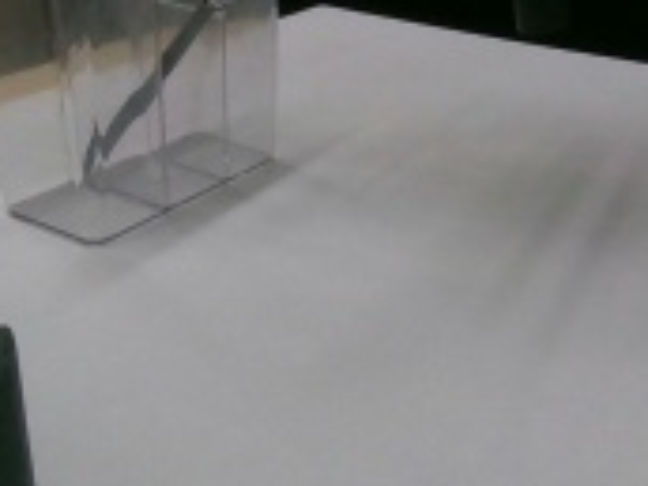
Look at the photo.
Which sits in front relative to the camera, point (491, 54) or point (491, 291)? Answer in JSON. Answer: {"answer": "point (491, 291)"}
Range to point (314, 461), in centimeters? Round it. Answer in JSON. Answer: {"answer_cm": 23}
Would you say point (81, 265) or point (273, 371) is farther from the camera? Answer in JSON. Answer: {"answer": "point (81, 265)"}
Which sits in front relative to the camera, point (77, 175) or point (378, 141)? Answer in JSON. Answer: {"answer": "point (77, 175)"}
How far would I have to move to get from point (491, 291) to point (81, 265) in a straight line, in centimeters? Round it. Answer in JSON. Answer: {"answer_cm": 16}
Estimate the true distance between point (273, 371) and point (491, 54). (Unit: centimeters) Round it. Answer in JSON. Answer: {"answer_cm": 43}
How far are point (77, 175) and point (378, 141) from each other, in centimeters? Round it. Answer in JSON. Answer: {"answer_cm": 18}
